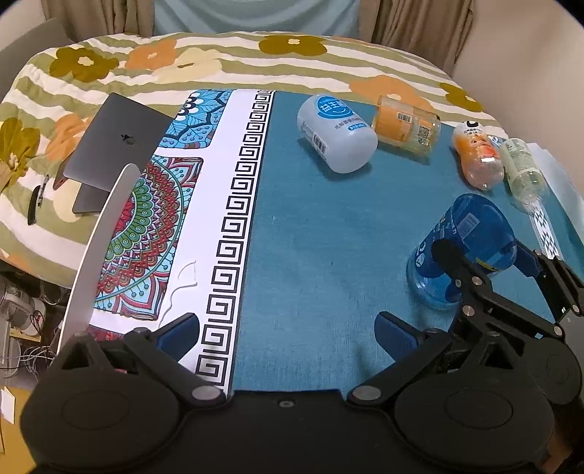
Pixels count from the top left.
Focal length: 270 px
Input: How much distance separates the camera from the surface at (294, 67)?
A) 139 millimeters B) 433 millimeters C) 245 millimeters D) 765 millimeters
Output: D
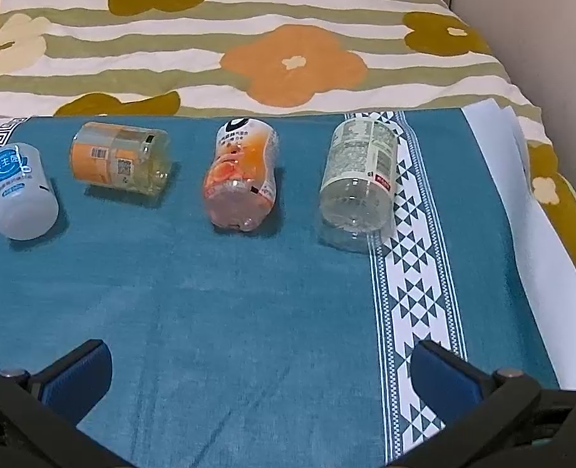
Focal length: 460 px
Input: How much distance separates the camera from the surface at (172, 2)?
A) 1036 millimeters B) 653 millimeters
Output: A
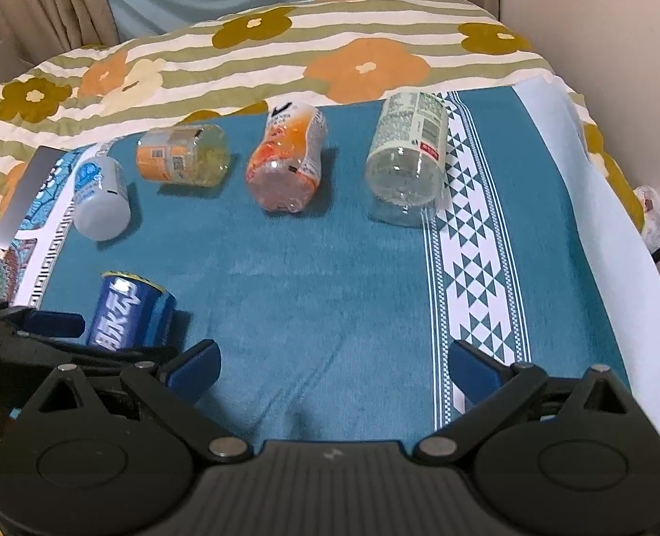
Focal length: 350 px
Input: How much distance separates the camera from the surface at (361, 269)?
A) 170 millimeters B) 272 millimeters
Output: B
